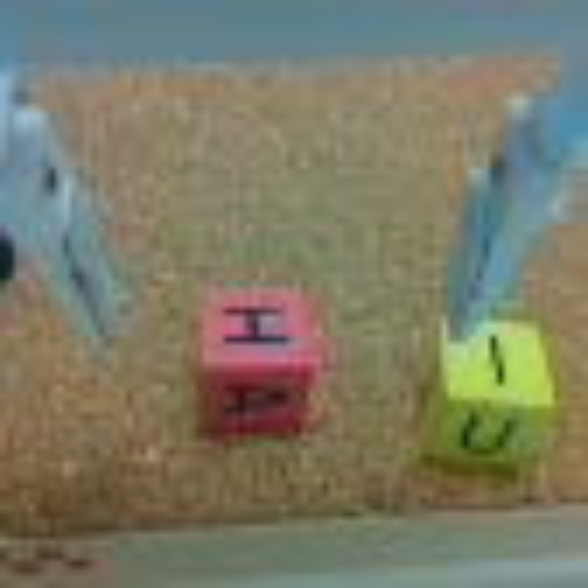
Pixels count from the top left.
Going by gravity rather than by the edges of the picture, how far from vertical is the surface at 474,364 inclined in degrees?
89 degrees.
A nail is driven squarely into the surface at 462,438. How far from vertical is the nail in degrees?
87 degrees.
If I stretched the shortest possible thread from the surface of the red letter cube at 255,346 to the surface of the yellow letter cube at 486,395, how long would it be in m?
0.040 metres.
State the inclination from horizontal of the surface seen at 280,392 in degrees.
87 degrees.
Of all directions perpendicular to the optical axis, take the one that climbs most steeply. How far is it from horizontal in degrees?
44 degrees.
